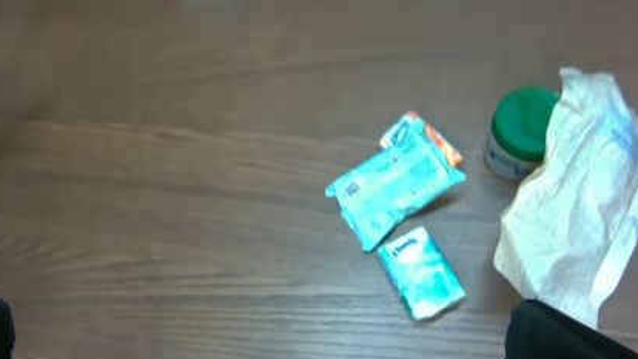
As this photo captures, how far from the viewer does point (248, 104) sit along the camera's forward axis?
2.004 feet

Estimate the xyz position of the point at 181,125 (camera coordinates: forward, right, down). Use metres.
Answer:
(0.618, -0.175, -0.068)

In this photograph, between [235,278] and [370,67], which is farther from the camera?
[370,67]

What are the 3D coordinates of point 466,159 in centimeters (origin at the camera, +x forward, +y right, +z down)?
(54.2, 15.3, -2.2)

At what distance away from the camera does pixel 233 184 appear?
0.580 m

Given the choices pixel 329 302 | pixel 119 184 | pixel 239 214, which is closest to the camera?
pixel 329 302

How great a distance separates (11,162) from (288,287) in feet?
1.410

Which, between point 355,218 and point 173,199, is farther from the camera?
point 173,199

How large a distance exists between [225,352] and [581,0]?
1.802 feet

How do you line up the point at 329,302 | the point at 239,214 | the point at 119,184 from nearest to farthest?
the point at 329,302, the point at 239,214, the point at 119,184

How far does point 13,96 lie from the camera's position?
2.259 ft

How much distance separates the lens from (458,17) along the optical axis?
600 millimetres

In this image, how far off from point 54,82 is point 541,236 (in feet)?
2.115

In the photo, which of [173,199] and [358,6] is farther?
[358,6]

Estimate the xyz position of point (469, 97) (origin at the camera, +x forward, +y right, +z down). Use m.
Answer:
(0.564, 0.165, -0.091)

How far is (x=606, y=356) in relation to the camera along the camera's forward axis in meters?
0.076

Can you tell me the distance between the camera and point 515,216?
0.411 m

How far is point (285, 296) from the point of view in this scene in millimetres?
528

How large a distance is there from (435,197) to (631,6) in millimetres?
316

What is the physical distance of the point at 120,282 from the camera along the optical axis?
1.849 feet

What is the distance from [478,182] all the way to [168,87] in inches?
15.68

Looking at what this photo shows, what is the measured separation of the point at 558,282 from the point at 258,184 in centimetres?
31.0

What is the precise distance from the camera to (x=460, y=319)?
0.494 meters
